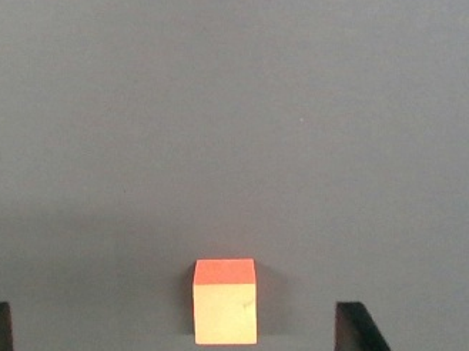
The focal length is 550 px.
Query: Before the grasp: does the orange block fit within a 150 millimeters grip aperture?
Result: Yes
